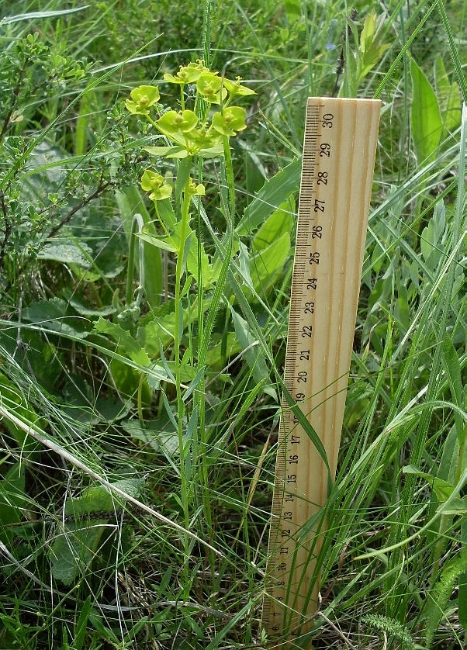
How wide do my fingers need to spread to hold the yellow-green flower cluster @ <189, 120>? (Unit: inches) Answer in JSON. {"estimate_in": 1.6}
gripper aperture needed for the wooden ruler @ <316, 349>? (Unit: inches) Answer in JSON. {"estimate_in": 1.0}
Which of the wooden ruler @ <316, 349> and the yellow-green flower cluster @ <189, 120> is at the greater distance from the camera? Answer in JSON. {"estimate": "wooden ruler"}
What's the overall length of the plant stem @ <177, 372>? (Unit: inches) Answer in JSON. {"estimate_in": 6.8}
